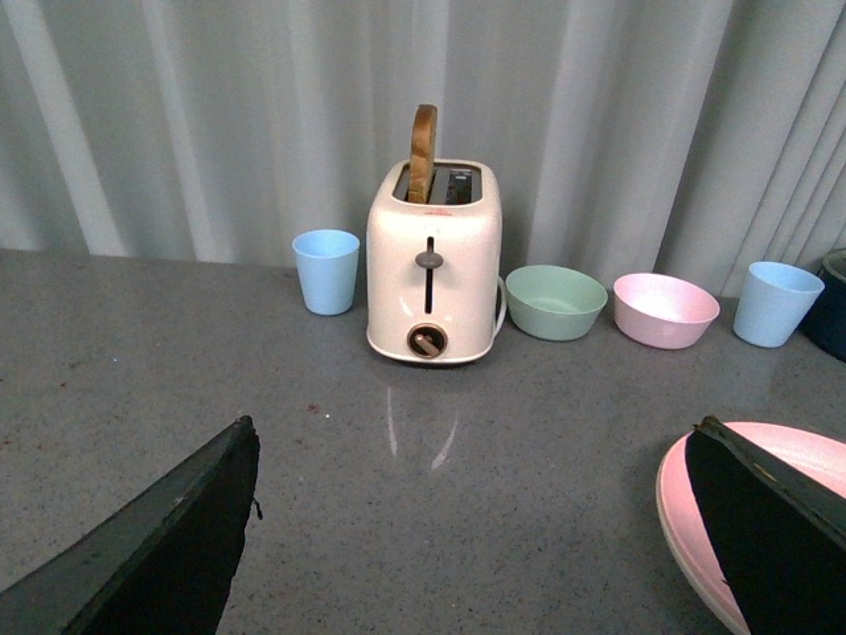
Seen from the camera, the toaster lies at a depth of 46.3 cm.
